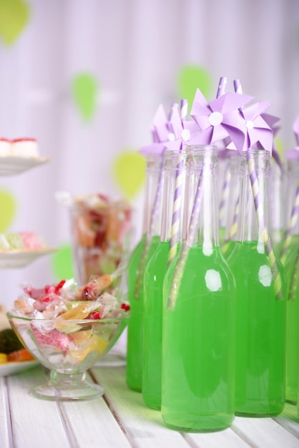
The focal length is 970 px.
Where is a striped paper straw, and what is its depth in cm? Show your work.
Location: (191, 225)
Endpoints: (172, 308), (223, 76)
Apparent span = sqrt((223 - 172)**2 + (308 - 76)**2) = 238 px
Real span ~ 19.1 cm
Distance from the camera = focal length * real span / apparent span = 970 * 19.1 / 238 = 77.8 cm
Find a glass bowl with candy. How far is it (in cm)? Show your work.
Location: (69, 333)
Endpoints: (56, 400), (91, 277)
Apparent span = sqrt((91 - 56)**2 + (400 - 277)**2) = 128 px
Real span ~ 11.3 cm
Distance from the camera = focal length * real span / apparent span = 970 * 11.3 / 128 = 85.6 cm
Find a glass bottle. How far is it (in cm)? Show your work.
Location: (199, 311)
Endpoints: (197, 429), (202, 146)
Apparent span = sqrt((202 - 197)**2 + (429 - 146)**2) = 283 px
Real span ~ 22.7 cm
Distance from the camera = focal length * real span / apparent span = 970 * 22.7 / 283 = 77.8 cm
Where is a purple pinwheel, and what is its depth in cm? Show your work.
Location: (219, 119)
Endpoints: (193, 118), (243, 119)
Apparent span = sqrt((243 - 193)**2 + (119 - 118)**2) = 50 px
Real span ~ 4.3 cm
Distance from the camera = focal length * real span / apparent span = 970 * 4.3 / 50 = 83.4 cm
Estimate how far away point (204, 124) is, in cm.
82.5
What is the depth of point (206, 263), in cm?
77.7
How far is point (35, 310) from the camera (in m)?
0.853
